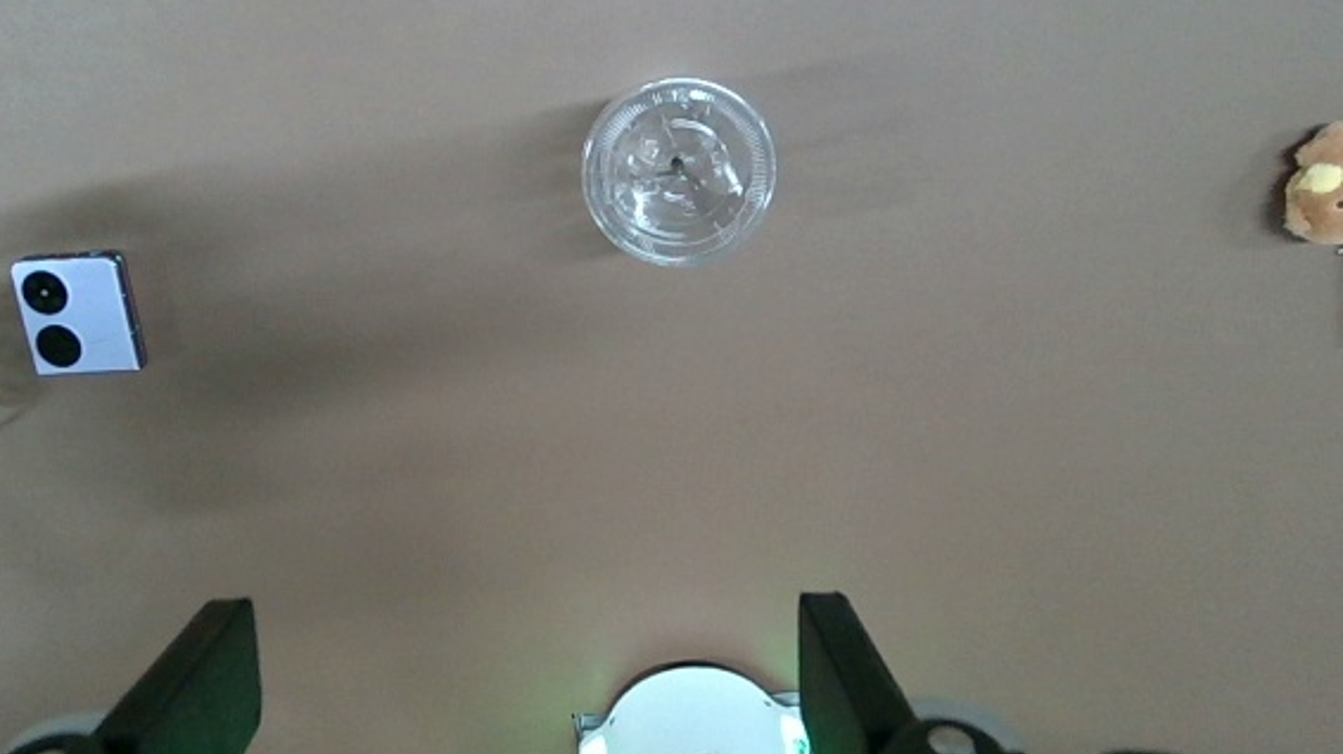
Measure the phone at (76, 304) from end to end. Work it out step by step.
True span ≈ 8.5 cm
Endpoints: (65, 254), (92, 371)
Apparent span = √((92 − 65)² + (371 − 254)²) = 120 px
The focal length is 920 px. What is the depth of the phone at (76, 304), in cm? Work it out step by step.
Distance from the camera = focal length × true span / apparent span = 920 × 8.5 / 120 = 65.2 cm
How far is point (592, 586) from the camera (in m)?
0.70
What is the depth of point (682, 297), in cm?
63.3
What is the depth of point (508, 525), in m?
0.69
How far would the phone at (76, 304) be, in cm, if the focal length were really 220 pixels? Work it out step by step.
Distance from the camera = focal length × true span / apparent span = 220 × 8.5 / 120 = 15.6 cm
